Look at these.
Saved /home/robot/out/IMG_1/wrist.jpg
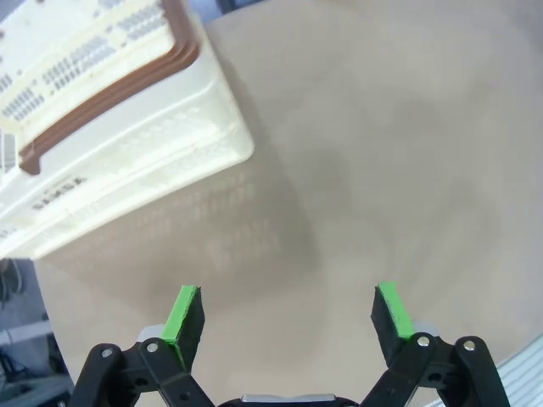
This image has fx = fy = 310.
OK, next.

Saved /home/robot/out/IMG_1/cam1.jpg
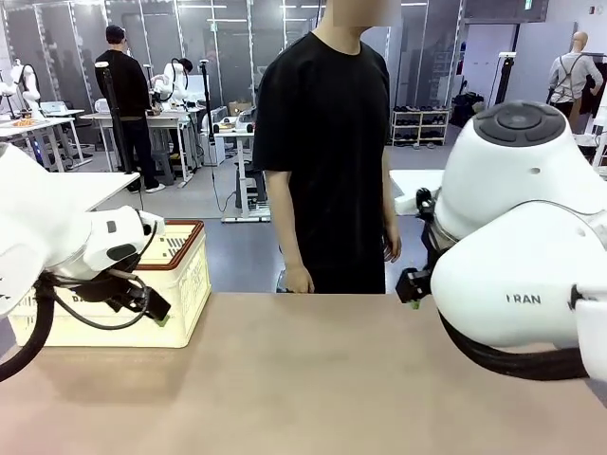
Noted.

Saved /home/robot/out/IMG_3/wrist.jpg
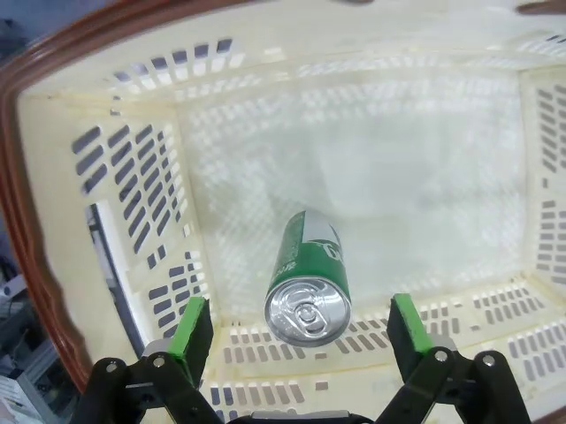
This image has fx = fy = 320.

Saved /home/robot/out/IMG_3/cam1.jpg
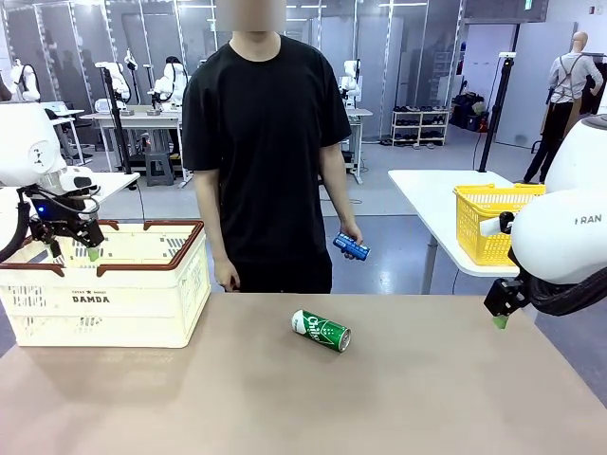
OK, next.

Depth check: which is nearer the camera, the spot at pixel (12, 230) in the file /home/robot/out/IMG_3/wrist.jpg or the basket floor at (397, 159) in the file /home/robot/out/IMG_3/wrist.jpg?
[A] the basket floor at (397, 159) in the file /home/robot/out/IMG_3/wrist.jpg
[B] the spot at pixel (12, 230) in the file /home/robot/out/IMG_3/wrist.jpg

B

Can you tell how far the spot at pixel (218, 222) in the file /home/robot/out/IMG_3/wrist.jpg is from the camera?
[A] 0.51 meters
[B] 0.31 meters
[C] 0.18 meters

B

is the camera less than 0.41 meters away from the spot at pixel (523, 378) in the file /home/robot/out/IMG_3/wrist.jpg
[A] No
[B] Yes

B

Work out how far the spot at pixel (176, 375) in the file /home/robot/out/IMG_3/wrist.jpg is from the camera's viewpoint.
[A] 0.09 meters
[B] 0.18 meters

A

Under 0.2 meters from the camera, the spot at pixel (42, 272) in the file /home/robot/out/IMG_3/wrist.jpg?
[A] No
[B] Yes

B

